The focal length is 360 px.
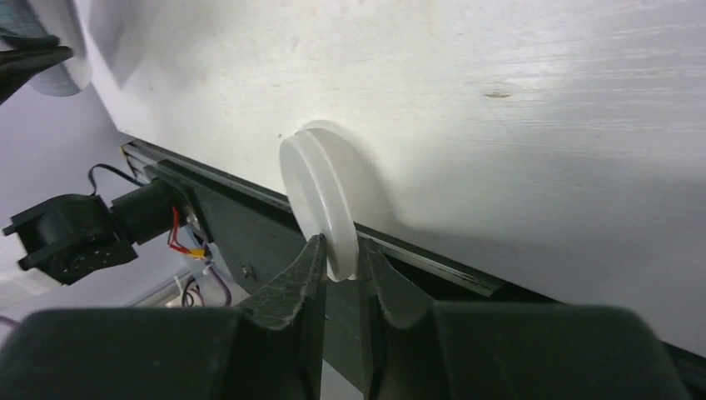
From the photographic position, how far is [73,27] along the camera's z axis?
263mm

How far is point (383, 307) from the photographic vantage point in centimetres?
7.5

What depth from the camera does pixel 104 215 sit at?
0.401 m

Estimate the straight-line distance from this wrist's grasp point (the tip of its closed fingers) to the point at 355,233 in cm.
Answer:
1.6

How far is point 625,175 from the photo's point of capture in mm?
68

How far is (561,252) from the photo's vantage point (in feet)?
0.282

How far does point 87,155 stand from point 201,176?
0.436m

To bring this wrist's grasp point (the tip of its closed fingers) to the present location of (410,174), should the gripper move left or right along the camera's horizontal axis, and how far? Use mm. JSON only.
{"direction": "right", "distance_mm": 22}

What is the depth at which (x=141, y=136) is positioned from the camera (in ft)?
1.479

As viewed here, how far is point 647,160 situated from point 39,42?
0.324 meters

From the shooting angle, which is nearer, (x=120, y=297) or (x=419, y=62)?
(x=419, y=62)

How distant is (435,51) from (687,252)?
65 millimetres

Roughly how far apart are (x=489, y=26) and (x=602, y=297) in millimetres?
66

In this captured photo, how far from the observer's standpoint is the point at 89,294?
68.3 cm

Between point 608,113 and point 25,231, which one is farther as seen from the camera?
point 25,231

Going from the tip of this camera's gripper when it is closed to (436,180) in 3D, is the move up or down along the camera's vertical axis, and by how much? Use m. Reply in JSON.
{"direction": "up", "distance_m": 0.024}

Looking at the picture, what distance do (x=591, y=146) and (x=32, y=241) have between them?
1.531 ft

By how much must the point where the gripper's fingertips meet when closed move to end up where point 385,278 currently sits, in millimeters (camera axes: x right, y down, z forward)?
(12, 3, -53)

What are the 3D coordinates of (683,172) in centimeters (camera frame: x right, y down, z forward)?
(5.7, -0.5, 6.1)

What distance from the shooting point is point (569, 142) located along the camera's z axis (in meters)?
0.073

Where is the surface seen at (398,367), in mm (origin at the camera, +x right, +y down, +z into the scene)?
(7, 25, 53)

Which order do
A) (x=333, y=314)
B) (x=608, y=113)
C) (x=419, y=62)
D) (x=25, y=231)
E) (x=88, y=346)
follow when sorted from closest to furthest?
(x=88, y=346), (x=608, y=113), (x=419, y=62), (x=333, y=314), (x=25, y=231)

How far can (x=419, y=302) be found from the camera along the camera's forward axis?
0.263ft

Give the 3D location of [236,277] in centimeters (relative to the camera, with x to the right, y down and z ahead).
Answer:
(-12.5, 8.6, 39.7)

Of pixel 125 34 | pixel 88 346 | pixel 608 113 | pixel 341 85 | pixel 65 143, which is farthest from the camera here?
pixel 65 143

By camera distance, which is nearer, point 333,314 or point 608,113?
point 608,113

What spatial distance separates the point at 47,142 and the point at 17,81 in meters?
0.461
